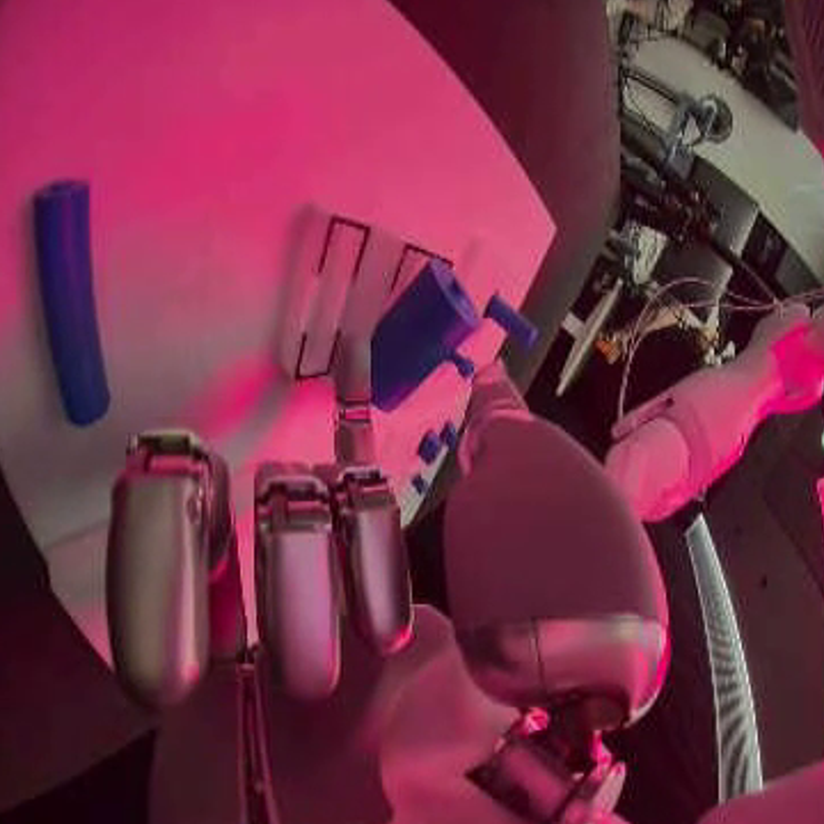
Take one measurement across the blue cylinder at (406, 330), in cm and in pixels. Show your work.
True size ≈ 2.9 cm
Edge pixels: (387, 314), (441, 360)
Size in the image = sqrt((441 - 387)^2 + (360 - 314)^2) = 71 px
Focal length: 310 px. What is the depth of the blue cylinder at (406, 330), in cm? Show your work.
Depth = focal length * true size / size in the image = 310 * 2.9 / 71 = 12.7 cm
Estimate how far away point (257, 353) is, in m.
0.11
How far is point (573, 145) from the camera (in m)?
0.21
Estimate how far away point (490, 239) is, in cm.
19.4
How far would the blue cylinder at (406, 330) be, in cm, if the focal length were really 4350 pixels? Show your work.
Depth = focal length * true size / size in the image = 4350 * 2.9 / 71 = 177.7 cm
